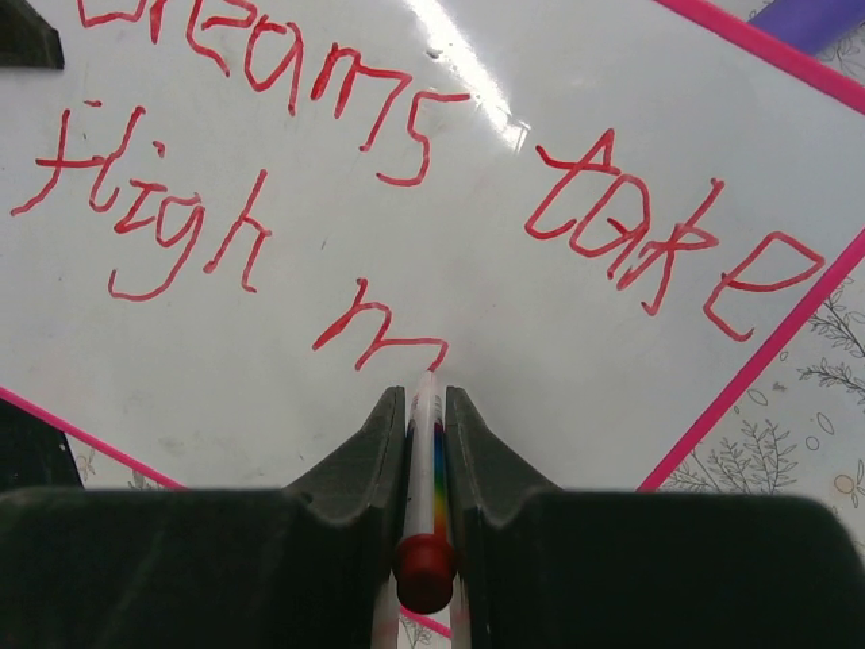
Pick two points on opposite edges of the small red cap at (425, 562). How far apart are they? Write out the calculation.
Real size ≈ 1.2 cm
Edges: (425, 534), (425, 614)
Size in pixels = 614 - 534 = 80 px
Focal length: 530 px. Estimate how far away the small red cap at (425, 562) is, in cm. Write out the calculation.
Distance from the camera = focal length * real size / size in pixels = 530 * 1.2 / 80 = 8.0 cm
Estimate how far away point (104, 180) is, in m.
0.208
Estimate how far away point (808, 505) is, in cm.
3.5
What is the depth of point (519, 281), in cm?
18.9
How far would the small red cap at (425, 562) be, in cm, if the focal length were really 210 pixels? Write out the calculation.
Distance from the camera = focal length * real size / size in pixels = 210 * 1.2 / 80 = 3.1 cm
